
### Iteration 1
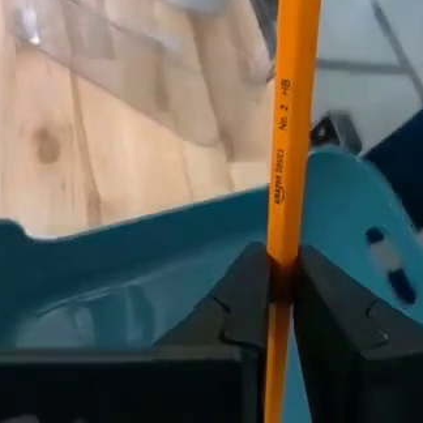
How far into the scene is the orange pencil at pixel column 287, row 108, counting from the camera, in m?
Around 0.082 m.

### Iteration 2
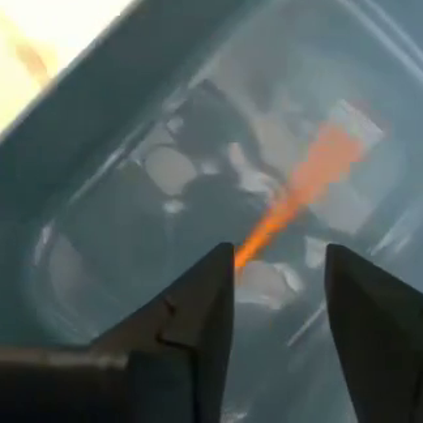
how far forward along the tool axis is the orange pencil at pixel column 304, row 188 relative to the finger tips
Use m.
Around 0.123 m.
